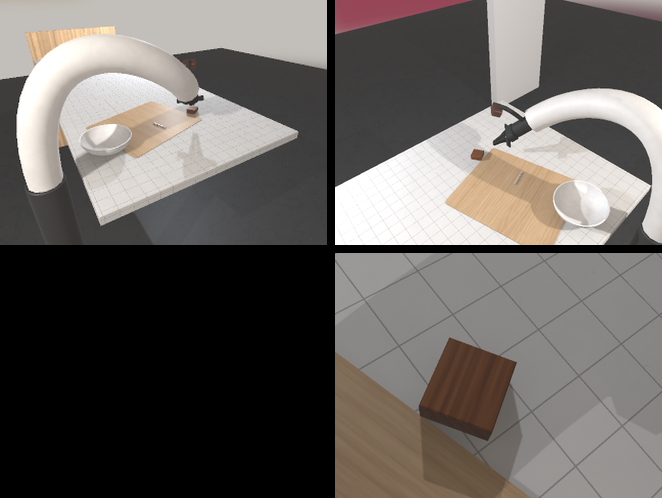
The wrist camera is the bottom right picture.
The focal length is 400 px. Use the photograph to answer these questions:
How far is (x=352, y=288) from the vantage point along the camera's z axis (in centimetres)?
21.7

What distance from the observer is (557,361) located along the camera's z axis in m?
0.218

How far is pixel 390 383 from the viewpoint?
0.200m

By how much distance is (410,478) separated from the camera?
0.183 m

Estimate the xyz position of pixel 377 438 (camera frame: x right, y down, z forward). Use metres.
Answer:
(-0.056, 0.029, 0.188)

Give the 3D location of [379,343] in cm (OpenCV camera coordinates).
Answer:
(-6.2, -1.7, 20.7)

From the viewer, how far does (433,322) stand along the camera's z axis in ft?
0.709

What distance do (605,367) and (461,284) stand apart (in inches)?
3.70

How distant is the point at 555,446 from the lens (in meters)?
0.200

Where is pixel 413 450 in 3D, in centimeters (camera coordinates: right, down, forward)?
(-4.0, 3.5, 18.8)

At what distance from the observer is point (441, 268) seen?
0.755 feet

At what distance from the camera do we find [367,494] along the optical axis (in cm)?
17.8

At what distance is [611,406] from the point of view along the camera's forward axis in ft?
0.698
